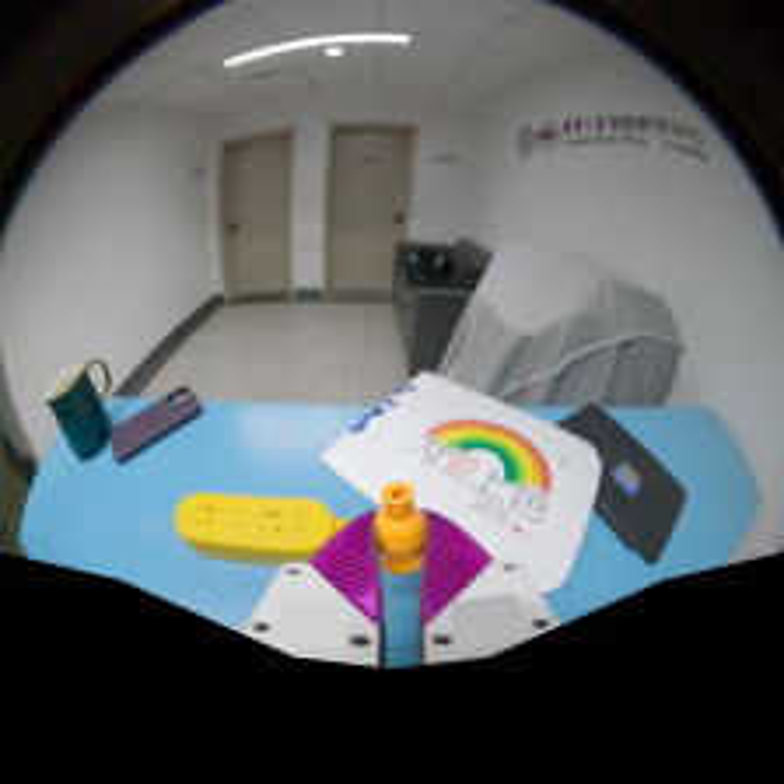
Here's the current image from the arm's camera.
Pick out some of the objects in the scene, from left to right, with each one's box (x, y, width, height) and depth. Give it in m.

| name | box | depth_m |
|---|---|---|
| purple smartphone | [112, 388, 91, 74] | 0.363 |
| yellow power strip | [175, 494, 171, 70] | 0.220 |
| white rainbow drawing board | [322, 371, 280, 221] | 0.304 |
| dark gray sofa | [392, 238, 98, 136] | 1.578 |
| black bag | [406, 248, 46, 39] | 2.392 |
| gray fabric cover | [438, 242, 244, 164] | 0.630 |

